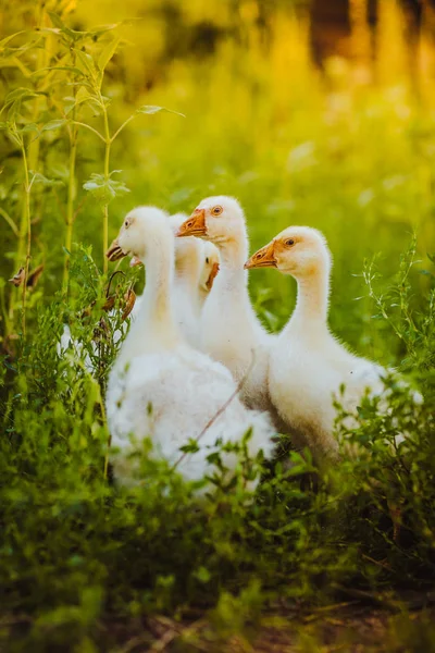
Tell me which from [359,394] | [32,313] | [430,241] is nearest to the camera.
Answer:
[359,394]

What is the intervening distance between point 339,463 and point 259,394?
423mm

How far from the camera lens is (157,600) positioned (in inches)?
84.0

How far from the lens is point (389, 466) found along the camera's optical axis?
2.62 metres

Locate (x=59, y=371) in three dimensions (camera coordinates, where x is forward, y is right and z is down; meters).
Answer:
(2.75, -0.50, 0.14)

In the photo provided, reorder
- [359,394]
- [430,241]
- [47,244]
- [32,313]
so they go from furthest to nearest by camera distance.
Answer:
[430,241] → [47,244] → [32,313] → [359,394]

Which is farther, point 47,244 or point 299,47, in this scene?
point 299,47

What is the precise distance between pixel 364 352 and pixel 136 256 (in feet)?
5.62

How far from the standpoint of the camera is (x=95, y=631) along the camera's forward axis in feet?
6.68

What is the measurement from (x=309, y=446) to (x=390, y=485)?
1.55ft

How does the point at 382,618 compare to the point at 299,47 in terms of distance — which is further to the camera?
the point at 299,47

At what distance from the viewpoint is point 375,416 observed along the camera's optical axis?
2490 millimetres

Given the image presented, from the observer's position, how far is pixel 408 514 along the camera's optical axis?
2498mm

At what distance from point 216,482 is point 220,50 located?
5.92 metres

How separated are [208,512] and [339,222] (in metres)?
4.11

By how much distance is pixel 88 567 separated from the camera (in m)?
2.08

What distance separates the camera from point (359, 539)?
270cm

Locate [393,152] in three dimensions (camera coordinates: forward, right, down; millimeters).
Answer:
(6730, 1357, -1340)

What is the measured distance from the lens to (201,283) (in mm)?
3723

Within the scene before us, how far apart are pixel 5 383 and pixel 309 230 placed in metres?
1.27

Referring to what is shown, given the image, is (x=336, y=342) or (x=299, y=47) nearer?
(x=336, y=342)

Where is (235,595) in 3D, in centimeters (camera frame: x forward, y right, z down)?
(232, 5, 72)

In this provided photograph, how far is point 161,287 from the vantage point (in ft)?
9.37
